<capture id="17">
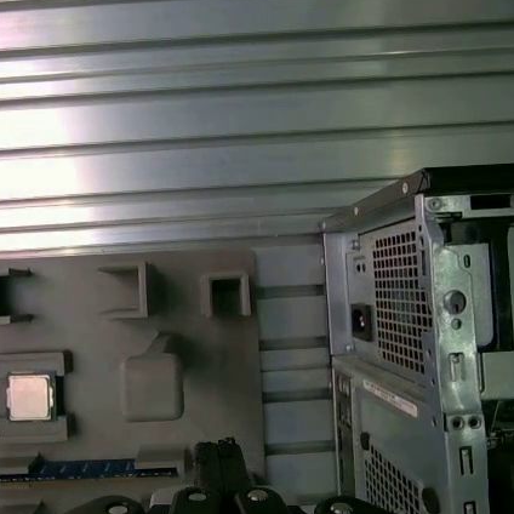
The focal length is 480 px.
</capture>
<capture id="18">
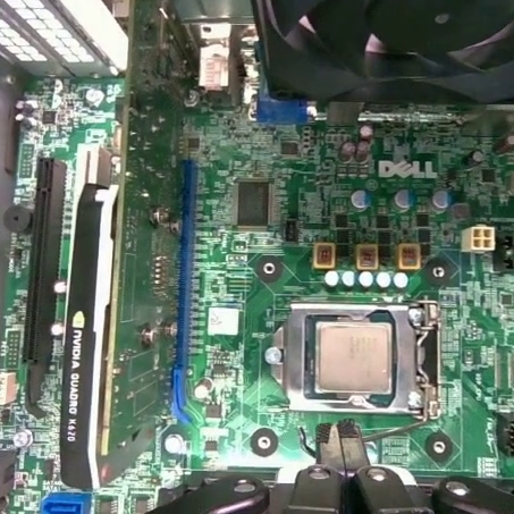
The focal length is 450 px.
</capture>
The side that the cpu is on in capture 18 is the right.
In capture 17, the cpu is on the left.
